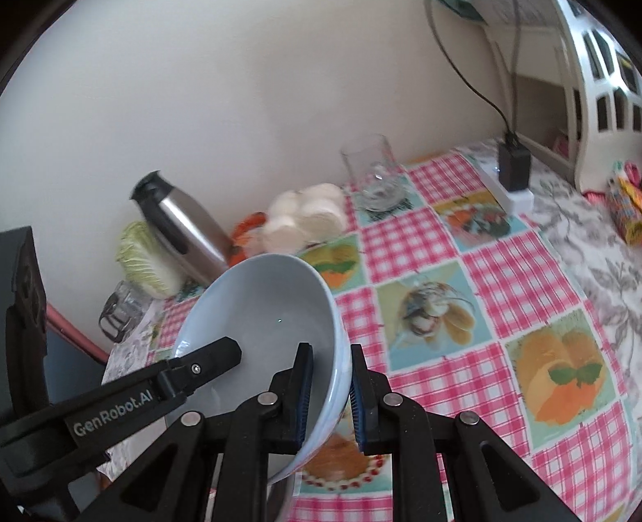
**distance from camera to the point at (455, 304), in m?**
0.249

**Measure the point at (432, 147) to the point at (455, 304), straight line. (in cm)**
42.0

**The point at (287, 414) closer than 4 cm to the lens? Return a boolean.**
false

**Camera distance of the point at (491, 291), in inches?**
9.3

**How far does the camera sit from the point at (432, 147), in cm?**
50.4

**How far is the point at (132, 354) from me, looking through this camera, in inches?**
19.9

